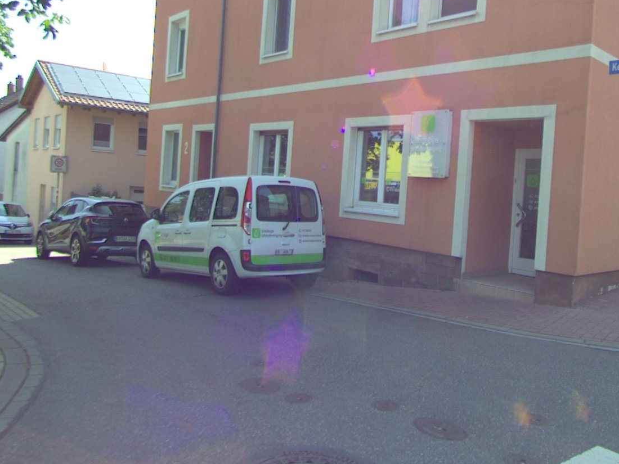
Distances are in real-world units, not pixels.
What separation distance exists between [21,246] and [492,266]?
11.3 metres

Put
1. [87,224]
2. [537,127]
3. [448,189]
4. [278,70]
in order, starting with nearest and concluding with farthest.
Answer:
[537,127]
[448,189]
[278,70]
[87,224]

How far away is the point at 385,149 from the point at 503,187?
1949mm

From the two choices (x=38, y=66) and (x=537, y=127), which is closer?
(x=537, y=127)

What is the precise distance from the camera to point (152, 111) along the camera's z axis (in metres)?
14.8

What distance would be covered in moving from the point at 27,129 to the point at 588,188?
24.7 m

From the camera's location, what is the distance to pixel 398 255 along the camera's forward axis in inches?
336

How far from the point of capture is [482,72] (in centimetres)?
737

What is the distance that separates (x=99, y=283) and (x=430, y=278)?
18.7 ft

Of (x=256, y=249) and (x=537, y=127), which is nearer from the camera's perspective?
(x=537, y=127)

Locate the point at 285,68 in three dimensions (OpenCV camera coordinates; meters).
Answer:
(-0.46, -3.02, 10.51)

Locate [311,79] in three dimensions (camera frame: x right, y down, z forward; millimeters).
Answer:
(33, -2670, 9949)

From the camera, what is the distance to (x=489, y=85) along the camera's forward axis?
24.0ft

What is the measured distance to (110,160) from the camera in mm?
23800

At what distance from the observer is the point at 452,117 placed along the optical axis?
7.89m

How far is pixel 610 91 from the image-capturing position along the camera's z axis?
7374 mm

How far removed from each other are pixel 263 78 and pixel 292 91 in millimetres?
1017

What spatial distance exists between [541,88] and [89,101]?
1988 centimetres

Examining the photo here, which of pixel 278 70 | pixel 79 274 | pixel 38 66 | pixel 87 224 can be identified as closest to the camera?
pixel 278 70

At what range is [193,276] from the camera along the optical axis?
797 cm

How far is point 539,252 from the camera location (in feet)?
22.5

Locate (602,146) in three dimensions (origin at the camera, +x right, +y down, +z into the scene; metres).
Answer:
(3.87, -1.09, 7.33)
